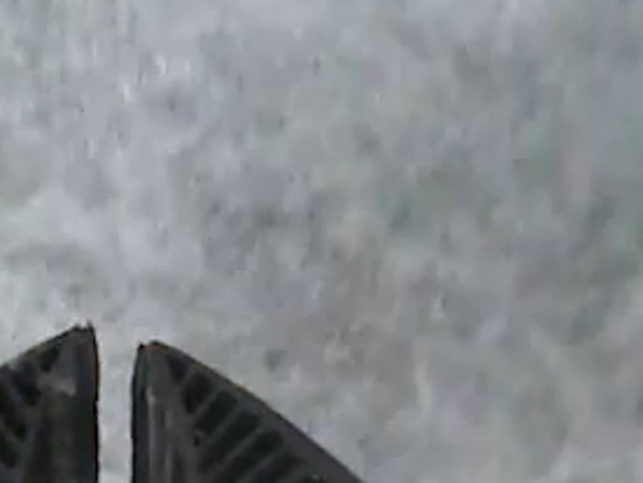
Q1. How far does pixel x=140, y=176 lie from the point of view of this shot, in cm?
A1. 15.7

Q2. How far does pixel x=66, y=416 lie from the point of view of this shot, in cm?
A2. 11.3

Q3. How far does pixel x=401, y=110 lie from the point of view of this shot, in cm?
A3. 16.1

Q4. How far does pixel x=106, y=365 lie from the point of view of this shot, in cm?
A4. 16.0

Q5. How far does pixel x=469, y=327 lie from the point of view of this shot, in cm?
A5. 16.6

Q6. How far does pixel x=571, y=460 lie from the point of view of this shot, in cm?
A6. 16.9

